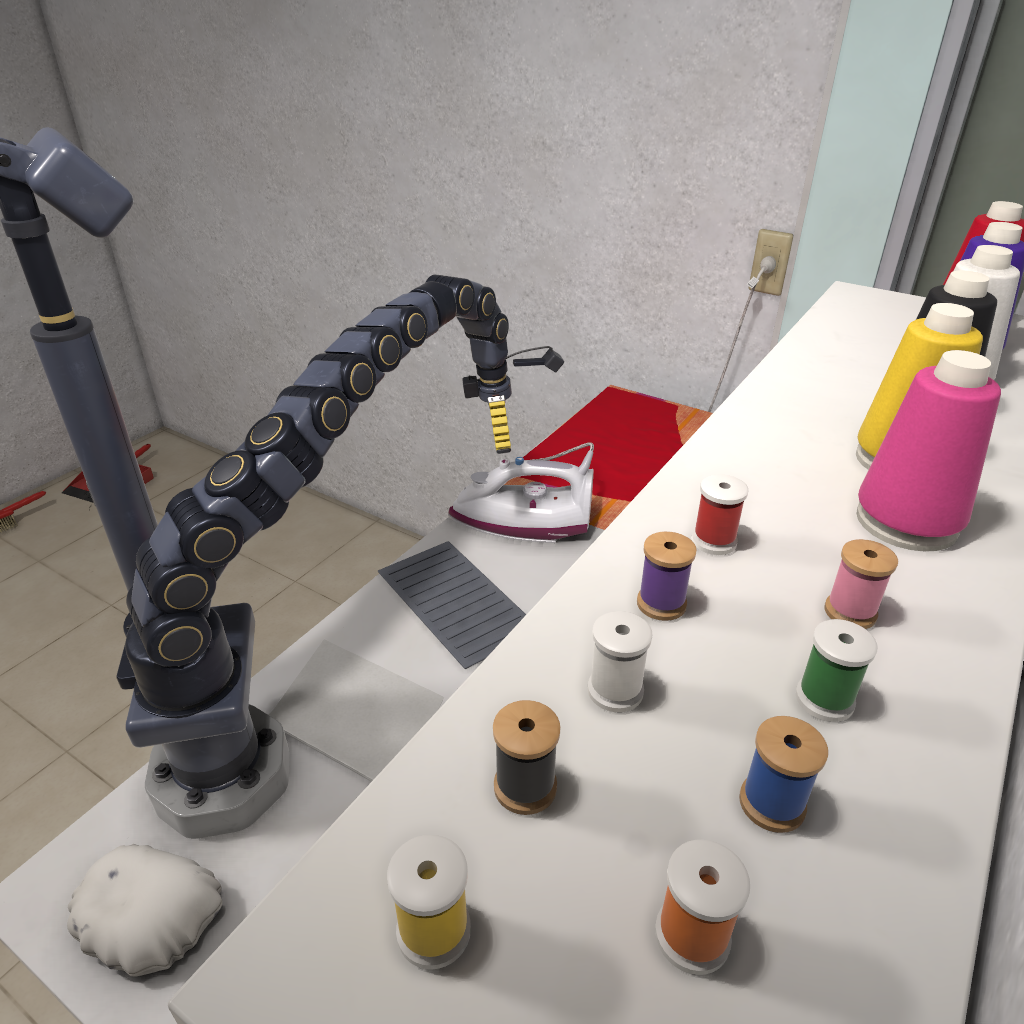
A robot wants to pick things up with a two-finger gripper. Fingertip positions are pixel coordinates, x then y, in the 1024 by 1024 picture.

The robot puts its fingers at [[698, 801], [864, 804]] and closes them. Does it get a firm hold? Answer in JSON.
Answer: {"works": true}

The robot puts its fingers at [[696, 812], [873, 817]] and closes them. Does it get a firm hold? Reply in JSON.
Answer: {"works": true}

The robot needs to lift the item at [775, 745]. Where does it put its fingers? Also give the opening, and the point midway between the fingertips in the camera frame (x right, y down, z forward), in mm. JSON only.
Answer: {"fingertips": [[719, 764], [837, 814]], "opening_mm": 50, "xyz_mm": [113, 118, 332]}

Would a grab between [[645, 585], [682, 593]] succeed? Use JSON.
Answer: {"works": false, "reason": "too_narrow"}

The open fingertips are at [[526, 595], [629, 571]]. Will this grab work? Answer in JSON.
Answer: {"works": false, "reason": "finger_hits_object"}

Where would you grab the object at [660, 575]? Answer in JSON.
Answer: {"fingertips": [[619, 581], [709, 596]]}

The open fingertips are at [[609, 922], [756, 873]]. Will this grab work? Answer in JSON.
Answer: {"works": true}

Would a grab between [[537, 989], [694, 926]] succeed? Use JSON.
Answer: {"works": false, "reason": "finger_hits_object"}

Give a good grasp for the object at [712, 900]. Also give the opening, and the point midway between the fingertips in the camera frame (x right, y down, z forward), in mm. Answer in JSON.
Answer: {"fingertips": [[631, 891], [764, 949]], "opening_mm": 50, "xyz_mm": [68, 150, 287]}

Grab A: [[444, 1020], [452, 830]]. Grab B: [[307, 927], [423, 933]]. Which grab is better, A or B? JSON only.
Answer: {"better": "A", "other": "finger_hits_object"}

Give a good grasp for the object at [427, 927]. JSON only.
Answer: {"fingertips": [[363, 929], [497, 903]]}

